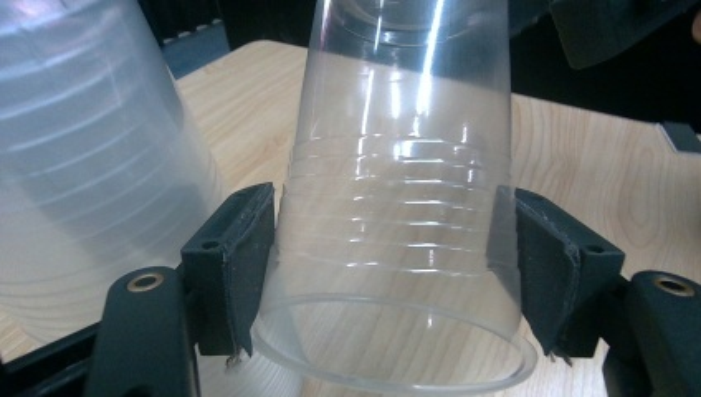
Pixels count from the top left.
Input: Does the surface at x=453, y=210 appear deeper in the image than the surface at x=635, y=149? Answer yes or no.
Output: No.
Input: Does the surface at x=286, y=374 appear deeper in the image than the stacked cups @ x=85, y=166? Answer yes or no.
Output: Yes.
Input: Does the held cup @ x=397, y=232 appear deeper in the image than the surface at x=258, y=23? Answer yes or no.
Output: No.
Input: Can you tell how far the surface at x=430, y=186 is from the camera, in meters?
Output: About 0.079 meters.
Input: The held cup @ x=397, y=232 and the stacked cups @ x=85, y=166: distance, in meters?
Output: About 0.061 meters.
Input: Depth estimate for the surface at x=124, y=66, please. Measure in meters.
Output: About 0.067 meters.
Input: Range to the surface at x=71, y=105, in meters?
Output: About 0.060 meters.
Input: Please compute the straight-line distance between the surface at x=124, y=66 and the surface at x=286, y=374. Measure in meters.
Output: About 0.137 meters.
